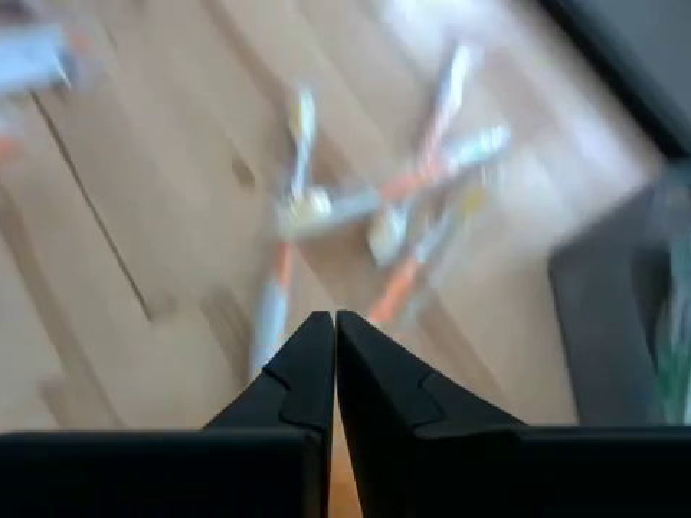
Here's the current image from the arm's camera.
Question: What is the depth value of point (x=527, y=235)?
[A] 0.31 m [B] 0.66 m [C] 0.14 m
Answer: [A]

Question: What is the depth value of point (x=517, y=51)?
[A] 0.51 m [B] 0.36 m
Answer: [B]

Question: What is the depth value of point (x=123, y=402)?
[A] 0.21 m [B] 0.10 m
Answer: [A]

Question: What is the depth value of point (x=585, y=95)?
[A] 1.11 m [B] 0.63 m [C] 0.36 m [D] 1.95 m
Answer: [C]

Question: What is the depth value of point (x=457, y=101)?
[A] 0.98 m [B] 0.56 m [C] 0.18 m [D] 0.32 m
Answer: [D]

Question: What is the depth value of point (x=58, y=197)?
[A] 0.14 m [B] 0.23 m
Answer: [B]

